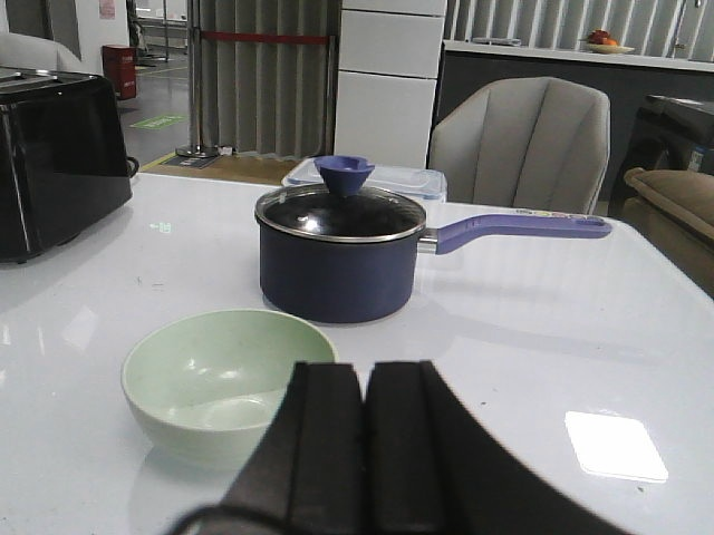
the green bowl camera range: 43 cm
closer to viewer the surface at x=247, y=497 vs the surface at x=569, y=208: The surface at x=247, y=497
